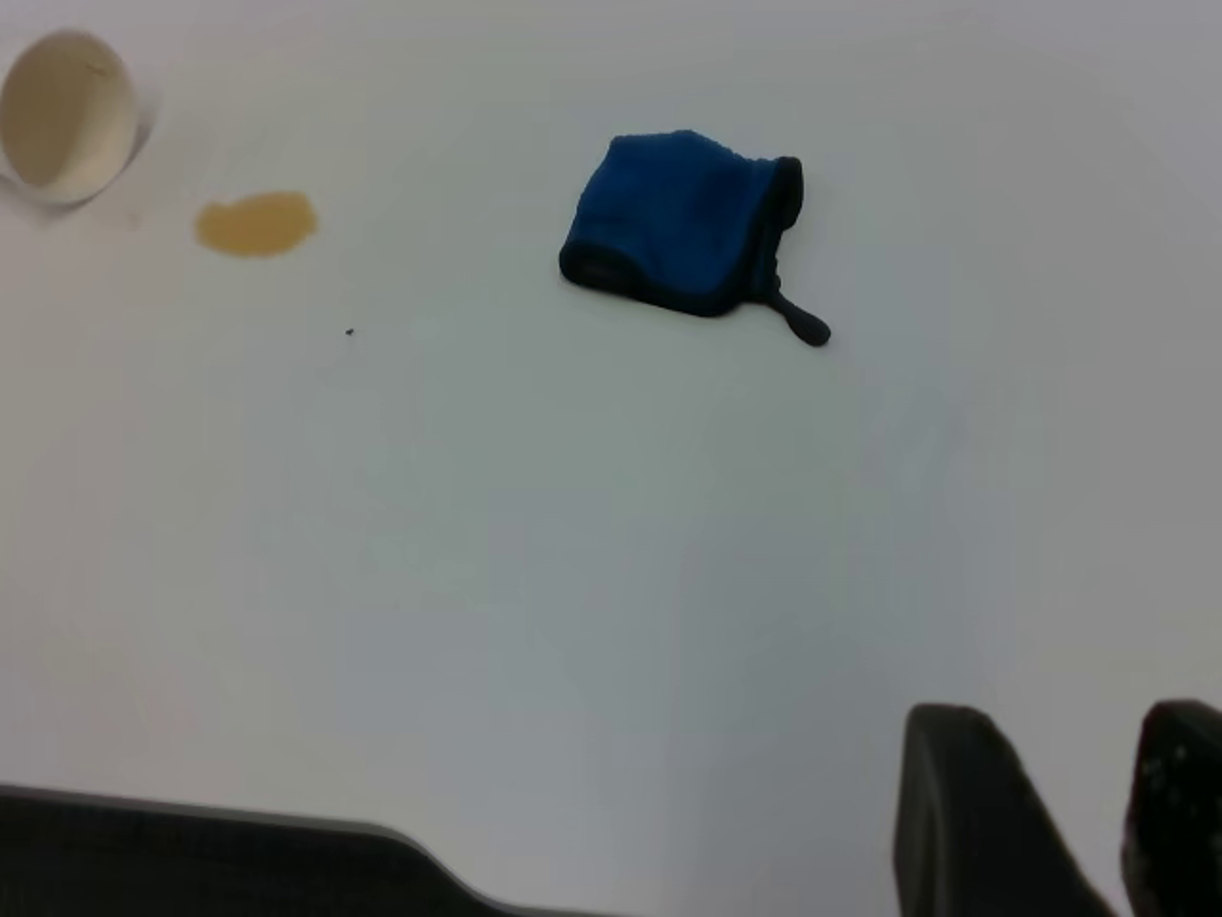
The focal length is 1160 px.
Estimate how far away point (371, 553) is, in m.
0.53
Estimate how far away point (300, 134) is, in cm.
68.1
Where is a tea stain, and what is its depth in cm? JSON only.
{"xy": [258, 226], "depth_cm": 64.0}
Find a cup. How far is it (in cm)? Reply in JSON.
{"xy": [67, 115], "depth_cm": 65.7}
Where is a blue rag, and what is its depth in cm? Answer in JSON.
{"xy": [678, 251], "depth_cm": 61.6}
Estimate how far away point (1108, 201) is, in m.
0.65
